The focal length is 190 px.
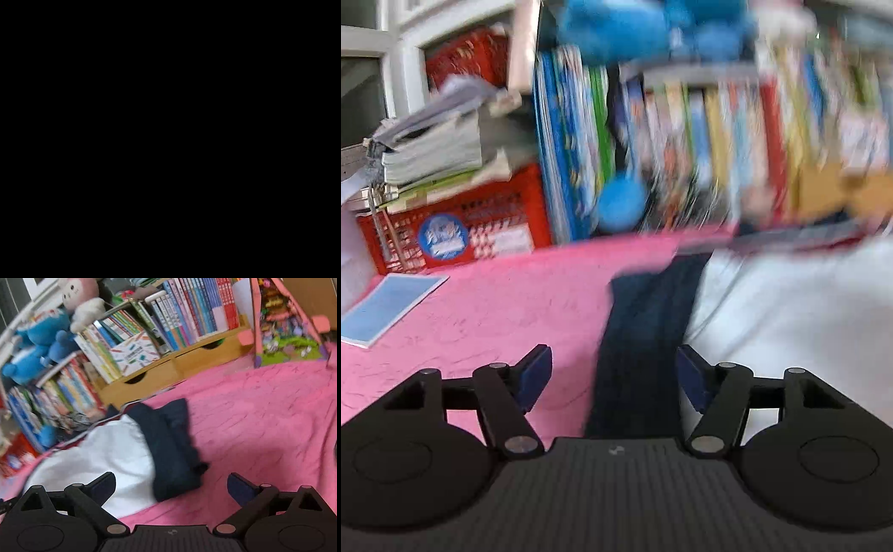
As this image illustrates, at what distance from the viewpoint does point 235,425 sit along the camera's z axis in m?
0.26

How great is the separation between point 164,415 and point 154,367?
8.62 inches

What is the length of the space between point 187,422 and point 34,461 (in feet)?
2.18

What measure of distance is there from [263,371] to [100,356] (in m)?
0.48

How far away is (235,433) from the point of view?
0.24m

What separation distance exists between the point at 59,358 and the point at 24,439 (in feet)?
1.11

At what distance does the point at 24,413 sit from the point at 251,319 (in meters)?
0.81

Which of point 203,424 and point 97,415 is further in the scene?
point 97,415

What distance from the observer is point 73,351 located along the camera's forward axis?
1.793 ft

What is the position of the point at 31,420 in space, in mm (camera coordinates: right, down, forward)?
(-509, 8, 553)

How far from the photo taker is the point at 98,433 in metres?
0.34

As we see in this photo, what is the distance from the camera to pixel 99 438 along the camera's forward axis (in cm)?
32.9

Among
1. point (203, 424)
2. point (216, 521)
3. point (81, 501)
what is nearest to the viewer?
point (81, 501)

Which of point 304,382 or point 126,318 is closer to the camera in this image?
point 304,382

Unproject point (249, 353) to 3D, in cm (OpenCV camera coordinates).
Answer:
(22.0, -17.2, 45.5)

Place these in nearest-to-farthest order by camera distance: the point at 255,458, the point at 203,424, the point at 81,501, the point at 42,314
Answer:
the point at 81,501 → the point at 255,458 → the point at 203,424 → the point at 42,314

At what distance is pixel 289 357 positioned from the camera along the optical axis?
12.55 inches

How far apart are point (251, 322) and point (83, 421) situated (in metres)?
0.61

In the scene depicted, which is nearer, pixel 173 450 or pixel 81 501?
pixel 81 501

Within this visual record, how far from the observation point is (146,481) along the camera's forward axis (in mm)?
218

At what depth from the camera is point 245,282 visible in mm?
367

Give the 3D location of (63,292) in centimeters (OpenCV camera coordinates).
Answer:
(-37.7, -45.0, 48.0)

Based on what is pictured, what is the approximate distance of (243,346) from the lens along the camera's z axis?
1.566ft
